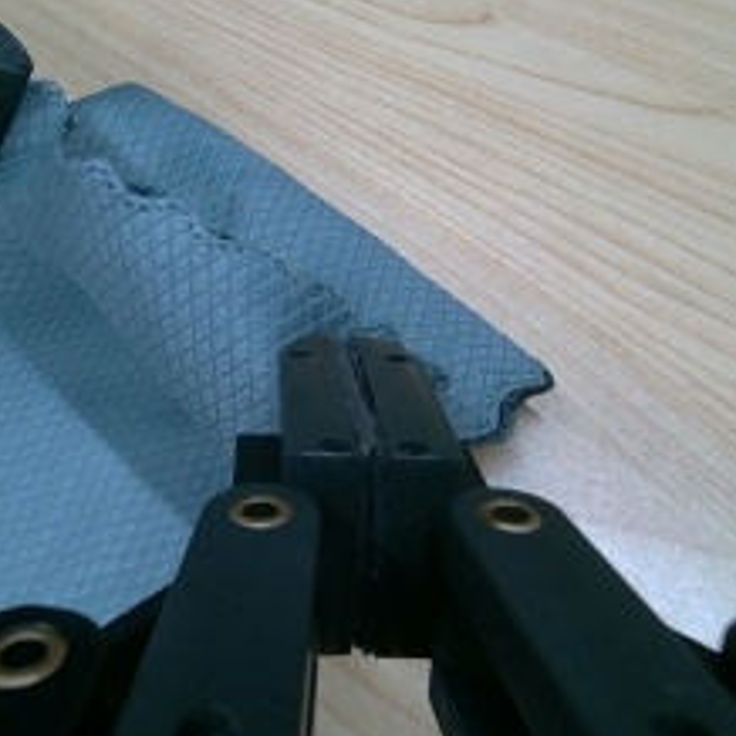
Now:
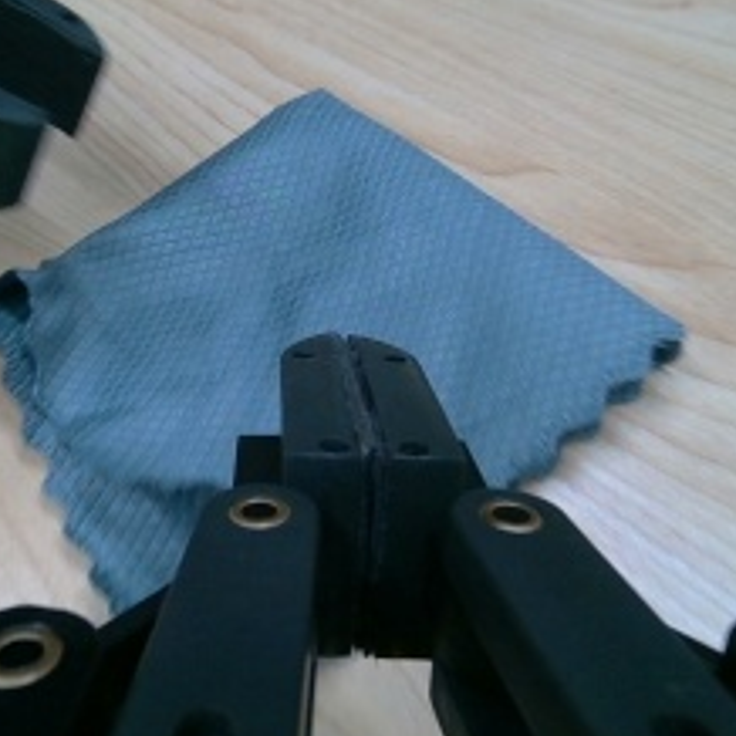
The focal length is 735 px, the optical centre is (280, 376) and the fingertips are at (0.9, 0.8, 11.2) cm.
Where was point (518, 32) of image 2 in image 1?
[293, 59]
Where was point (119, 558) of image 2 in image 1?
out of view
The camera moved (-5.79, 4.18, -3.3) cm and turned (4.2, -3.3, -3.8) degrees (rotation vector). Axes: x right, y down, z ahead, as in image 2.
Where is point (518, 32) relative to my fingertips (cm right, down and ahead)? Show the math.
Same point in image 1: (293, 59)
Lens distortion: small
Corrected for the turn = (293, 59) rotated by (-4.2, 3.3, 3.8) degrees = (353, 123)
Disparity in x = 353 - 518 = -165 px
Pixels from centre = 353 - 280 = 73 px
Depth = (focal length × move right - pixels from centre × move ahead) / disparity = (735 × (-5.79) - 73 × (-3.3)) / (-165) = (-4255.65 - (-240.9)) / (-165) = -4014.75 / (-165) = 24.3 cm
Right of the camera = (x - centre x) × depth / focal length = (518 - 280) × 24.3 / 735 = 7.9 cm
Down from the camera = (y - centre y) × depth / focal length = (32 - 376) × 24.3 / 735 = -11.4 cm
From the fingertips = (right, down, depth) - fingertips = (7.9, -11.4, 24.3) - (0.9, 0.8, 11.2) = (7.0, -12.2, 13.1) cm
Between the fingers? no
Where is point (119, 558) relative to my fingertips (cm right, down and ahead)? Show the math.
Same point in image 1: out of view, so can't triangulate
Depth ≈ 13.9 cm
Right of the camera = (x - centre x) × depth / focal length = (119 - 280) × 13.9 / 735 = -3.0 cm
Down from the camera = (y - centre y) × depth / focal length = (558 - 376) × 13.9 / 735 = 3.4 cm
From the fingertips = (right, down, depth) - fingertips = (-3.0, 3.4, 13.9) - (0.9, 0.8, 11.2) = (-3.9, 2.6, 2.7) cm
Between the fingers? no
